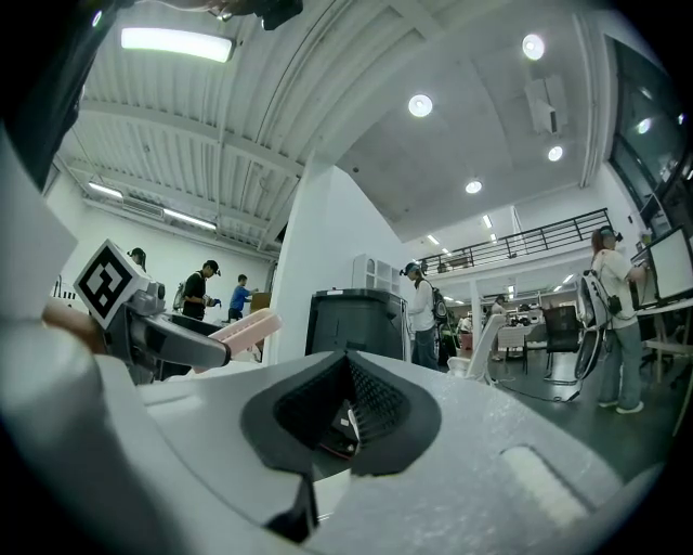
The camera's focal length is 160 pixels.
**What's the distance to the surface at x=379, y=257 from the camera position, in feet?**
9.8 feet.

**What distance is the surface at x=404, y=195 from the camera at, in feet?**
17.8 feet.

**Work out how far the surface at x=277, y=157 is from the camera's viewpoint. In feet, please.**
5.2 feet.

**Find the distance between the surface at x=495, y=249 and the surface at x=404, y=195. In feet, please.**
11.9 feet.

